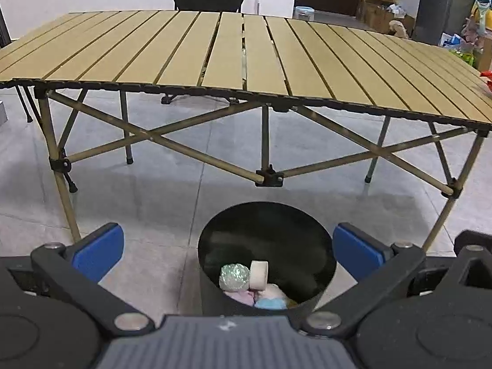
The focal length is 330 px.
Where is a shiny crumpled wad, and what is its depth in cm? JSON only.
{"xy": [234, 276], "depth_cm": 58.4}
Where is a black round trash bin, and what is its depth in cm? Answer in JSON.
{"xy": [213, 248], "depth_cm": 55.6}
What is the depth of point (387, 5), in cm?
361.4
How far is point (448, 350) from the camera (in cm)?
4.2
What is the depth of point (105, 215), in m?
0.86
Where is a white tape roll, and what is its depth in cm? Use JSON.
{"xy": [259, 274], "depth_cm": 61.0}
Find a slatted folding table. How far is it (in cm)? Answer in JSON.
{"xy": [187, 49], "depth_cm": 54.4}
